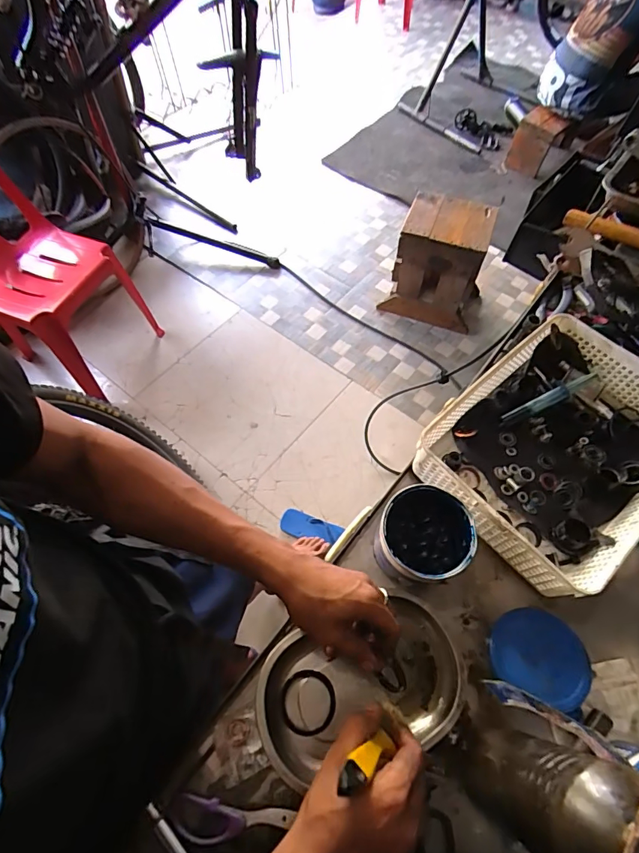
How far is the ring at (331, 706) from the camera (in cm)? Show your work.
Endpoints: (306, 669), (306, 737)
Actual size ≈ 7.4 cm
Apparent size = 737 - 669 = 68 px
Focal length ≈ 440 px
Distance = focal length · actual size / apparent size = 440 · 7.4 / 68 = 47.9 cm
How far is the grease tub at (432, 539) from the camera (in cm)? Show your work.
Endpoints: (375, 537), (477, 537)
Actual size ≈ 12.0 cm
Apparent size = 477 - 375 = 102 px
Distance = focal length · actual size / apparent size = 440 · 12.0 / 102 = 51.8 cm
